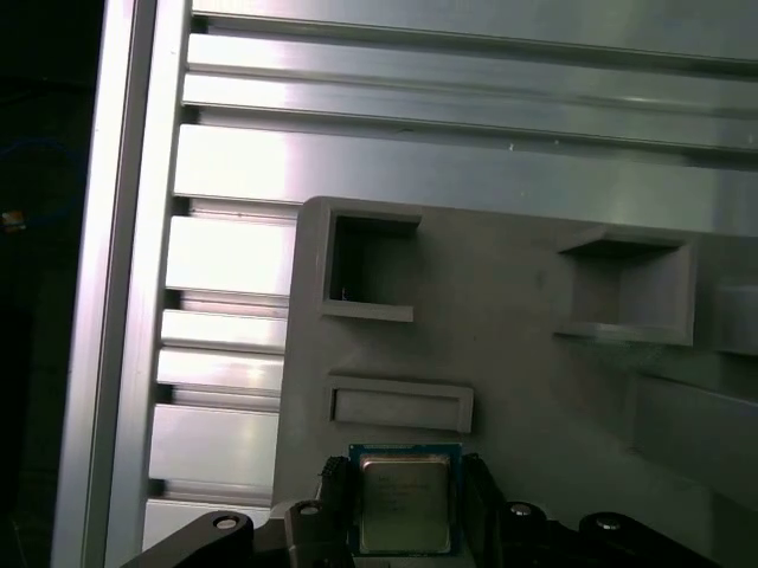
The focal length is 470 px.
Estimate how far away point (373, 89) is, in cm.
20.3
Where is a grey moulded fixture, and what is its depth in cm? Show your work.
Location: (633, 275)
Opposite edges: (571, 281), (694, 288)
Size in the image = sqrt((694 - 571)^2 + (288 - 281)^2) = 123 px
Physical size ≈ 4.7 cm
Distance from the camera = focal length * physical size / size in the image = 470 * 4.7 / 123 = 18.0 cm
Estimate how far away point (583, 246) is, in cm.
17.6
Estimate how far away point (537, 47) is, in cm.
20.5
